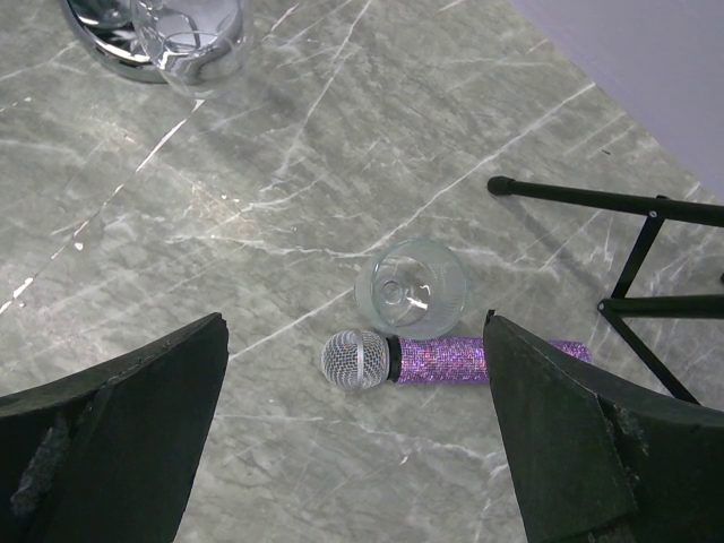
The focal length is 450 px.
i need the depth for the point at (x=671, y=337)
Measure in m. Around 0.460 m.
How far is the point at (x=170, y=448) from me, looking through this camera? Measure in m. Around 0.107 m.
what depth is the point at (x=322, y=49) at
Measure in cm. Around 41.4 cm.
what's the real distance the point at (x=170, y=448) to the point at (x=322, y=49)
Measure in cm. Around 39.5 cm.
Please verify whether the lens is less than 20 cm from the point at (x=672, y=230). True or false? False.
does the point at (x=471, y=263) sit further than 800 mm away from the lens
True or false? False.
